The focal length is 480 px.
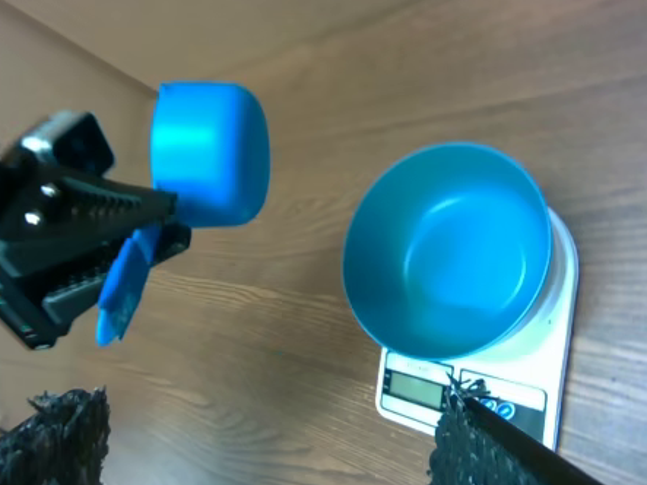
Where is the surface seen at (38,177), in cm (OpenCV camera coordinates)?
(-14.5, -3.3, 22.7)

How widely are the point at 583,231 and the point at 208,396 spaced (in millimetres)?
482

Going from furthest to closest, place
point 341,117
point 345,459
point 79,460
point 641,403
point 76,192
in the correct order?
point 341,117 > point 345,459 > point 641,403 > point 76,192 > point 79,460

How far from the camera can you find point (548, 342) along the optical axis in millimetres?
377

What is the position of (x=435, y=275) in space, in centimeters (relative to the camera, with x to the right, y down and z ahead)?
(9.8, 2.9, 42.9)

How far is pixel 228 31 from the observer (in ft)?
2.367

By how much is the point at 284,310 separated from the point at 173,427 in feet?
0.840

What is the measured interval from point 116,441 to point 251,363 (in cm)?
33.2

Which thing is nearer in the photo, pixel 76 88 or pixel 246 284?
pixel 246 284

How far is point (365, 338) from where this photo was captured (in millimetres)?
503

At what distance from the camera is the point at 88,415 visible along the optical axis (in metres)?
0.080

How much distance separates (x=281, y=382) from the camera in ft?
1.828

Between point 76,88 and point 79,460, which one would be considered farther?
point 76,88

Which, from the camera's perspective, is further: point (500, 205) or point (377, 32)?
point (377, 32)

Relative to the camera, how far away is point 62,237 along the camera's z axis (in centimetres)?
20.3

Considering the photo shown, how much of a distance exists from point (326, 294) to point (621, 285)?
28.2 centimetres

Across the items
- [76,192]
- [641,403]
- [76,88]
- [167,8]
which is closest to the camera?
[76,192]

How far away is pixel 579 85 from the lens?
1.435 feet

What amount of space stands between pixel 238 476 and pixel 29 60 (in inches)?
30.81

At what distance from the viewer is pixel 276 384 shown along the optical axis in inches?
22.01

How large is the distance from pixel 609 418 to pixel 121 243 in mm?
356

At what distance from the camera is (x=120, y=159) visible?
38.29 inches

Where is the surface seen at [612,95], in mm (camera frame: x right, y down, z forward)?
(240, -123, 418)
